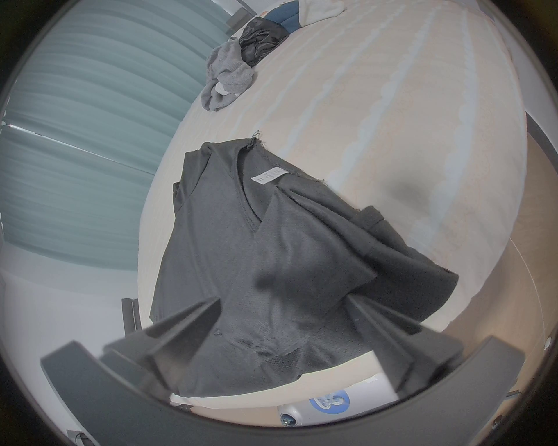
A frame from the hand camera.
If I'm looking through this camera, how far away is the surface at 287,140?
16.1 cm
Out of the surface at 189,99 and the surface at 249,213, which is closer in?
the surface at 249,213
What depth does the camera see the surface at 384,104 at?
9.8 cm
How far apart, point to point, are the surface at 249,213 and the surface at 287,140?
9.5 cm
